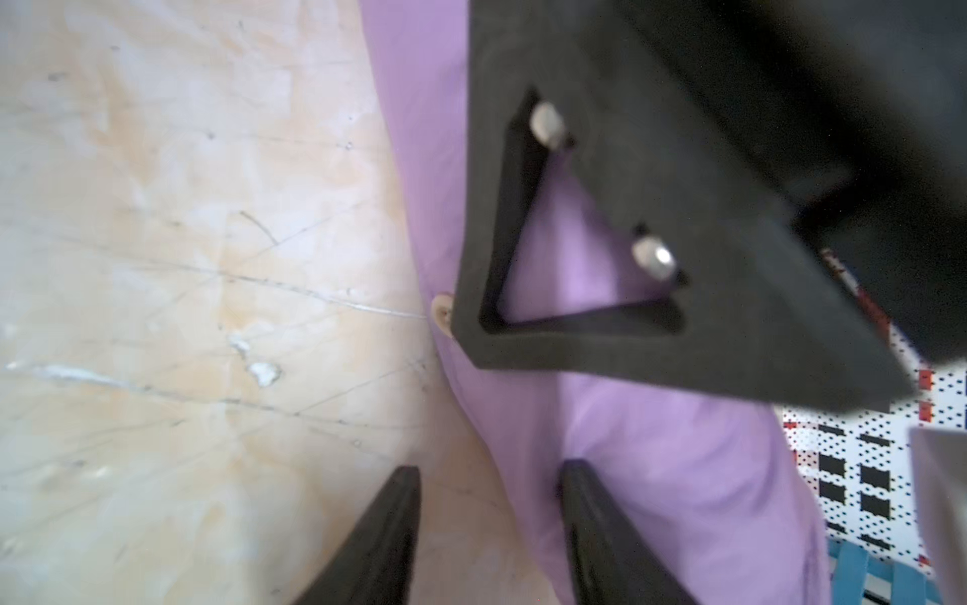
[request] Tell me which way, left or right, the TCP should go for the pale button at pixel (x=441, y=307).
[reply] Left, I think.
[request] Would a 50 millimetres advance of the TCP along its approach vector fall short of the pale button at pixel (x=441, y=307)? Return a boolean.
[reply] false
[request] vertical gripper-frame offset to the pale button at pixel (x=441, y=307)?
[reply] Nudge it 40 millimetres up.
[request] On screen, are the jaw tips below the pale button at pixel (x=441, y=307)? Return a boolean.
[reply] True.
